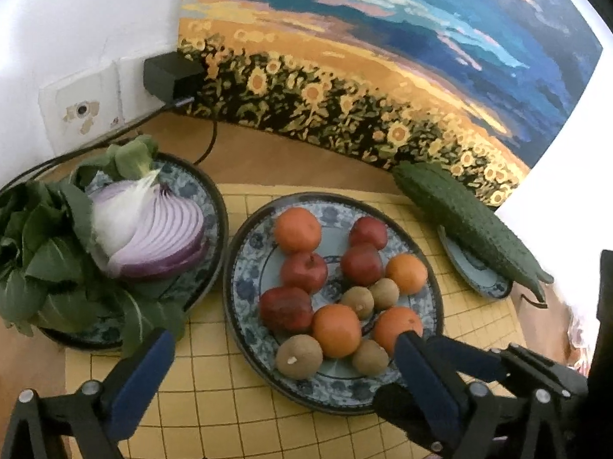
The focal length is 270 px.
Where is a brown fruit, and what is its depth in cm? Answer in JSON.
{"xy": [298, 356], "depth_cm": 13.6}
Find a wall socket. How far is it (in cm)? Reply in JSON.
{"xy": [85, 110], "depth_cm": 19.0}
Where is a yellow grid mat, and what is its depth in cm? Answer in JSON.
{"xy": [224, 427], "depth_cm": 13.2}
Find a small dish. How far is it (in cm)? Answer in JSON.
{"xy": [474, 273], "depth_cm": 24.6}
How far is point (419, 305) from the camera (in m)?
0.20
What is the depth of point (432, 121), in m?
0.24
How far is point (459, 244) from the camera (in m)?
0.26
